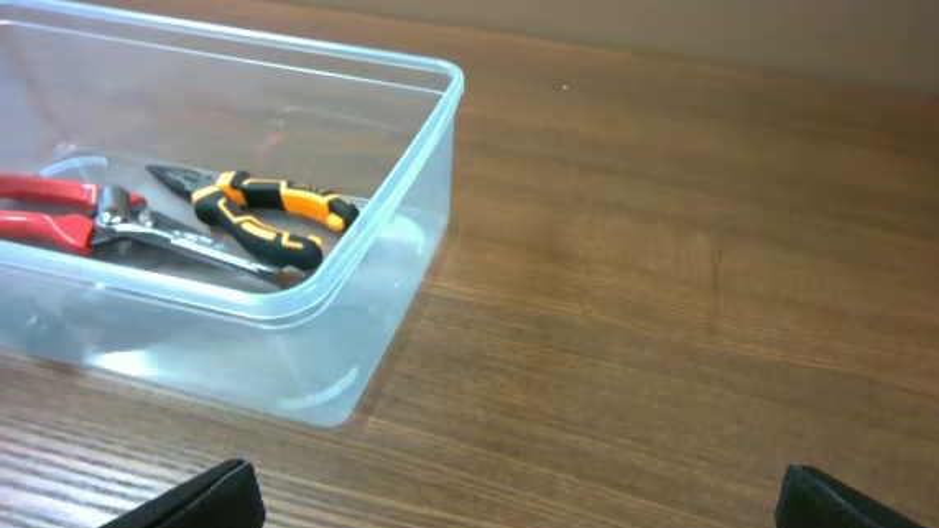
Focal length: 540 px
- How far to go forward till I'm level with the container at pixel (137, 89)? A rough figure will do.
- 284 millimetres
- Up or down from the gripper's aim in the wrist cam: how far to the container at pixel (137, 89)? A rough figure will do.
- Up 50 millimetres
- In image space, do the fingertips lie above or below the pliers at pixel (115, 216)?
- Below
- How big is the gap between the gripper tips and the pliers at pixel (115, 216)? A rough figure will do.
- 320 millimetres
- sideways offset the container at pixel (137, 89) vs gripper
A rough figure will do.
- Left 245 millimetres
